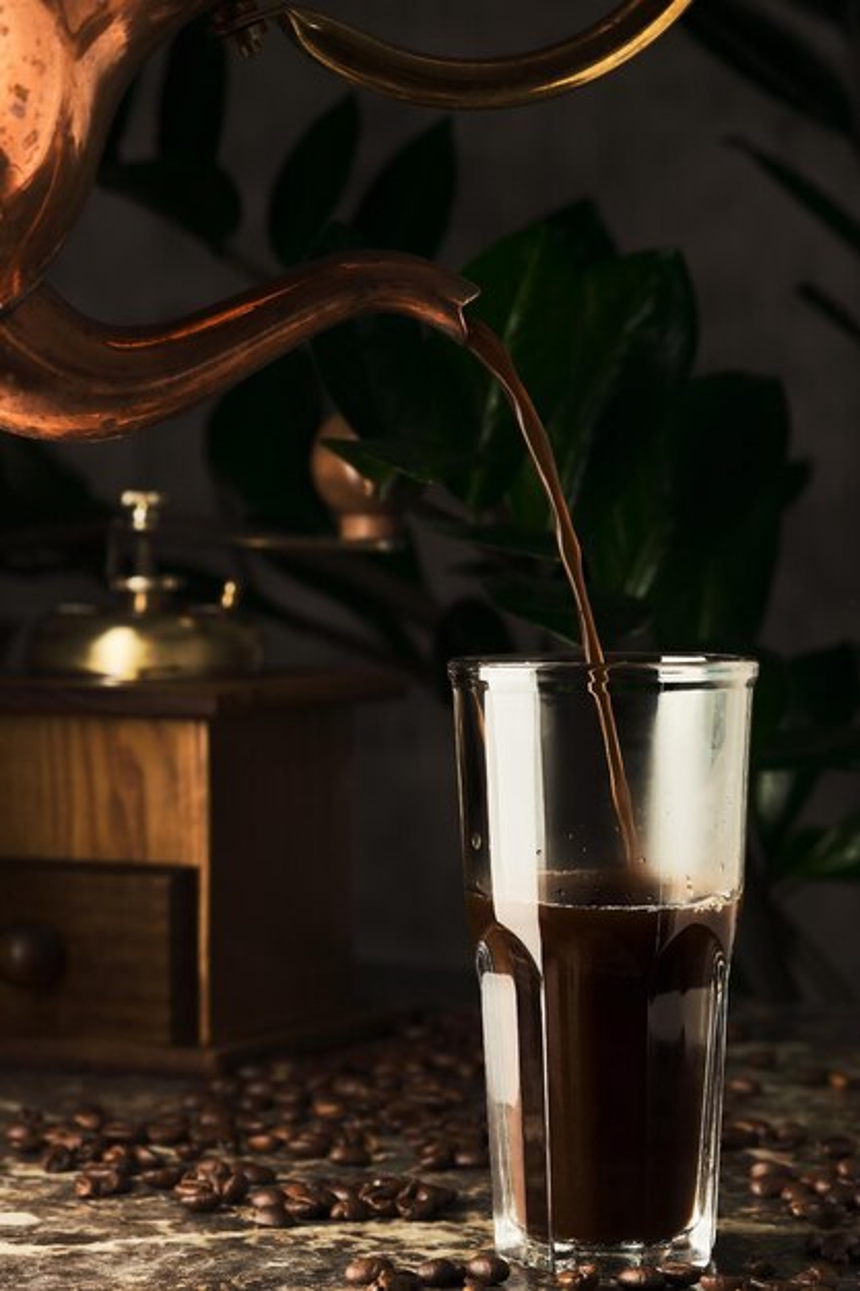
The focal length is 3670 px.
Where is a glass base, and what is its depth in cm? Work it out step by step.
Pixel: (603, 1254)
Edge pixels: (495, 1248), (712, 1248)
Span in the image = 712 - 495 = 217 px
Real span: about 5.5 cm
Depth = focal length * real span / span in the image = 3670 * 5.5 / 217 = 93.0 cm
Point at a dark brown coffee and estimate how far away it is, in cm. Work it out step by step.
Pixel: (601, 1056)
Edge pixels: (592, 875), (605, 1242)
Span in the image = sqrt((605 - 592)^2 + (1242 - 875)^2) = 367 px
Real span: about 9.3 cm
Depth = focal length * real span / span in the image = 3670 * 9.3 / 367 = 93.0 cm
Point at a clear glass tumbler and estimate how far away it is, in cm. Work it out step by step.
Pixel: (603, 941)
Edge pixels: (603, 669), (603, 1259)
Span in the image = 1259 - 669 = 590 px
Real span: about 14.8 cm
Depth = focal length * real span / span in the image = 3670 * 14.8 / 590 = 92.1 cm
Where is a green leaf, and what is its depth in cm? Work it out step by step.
Pixel: (623, 413)
Edge pixels: (611, 590), (636, 256)
Span in the image = sqrt((636 - 611)^2 + (590 - 256)^2) = 335 px
Real span: about 11.1 cm
Depth = focal length * real span / span in the image = 3670 * 11.1 / 335 = 121.6 cm
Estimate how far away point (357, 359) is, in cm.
117.5
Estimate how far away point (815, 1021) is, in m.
1.265
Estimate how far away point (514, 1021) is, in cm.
93.9
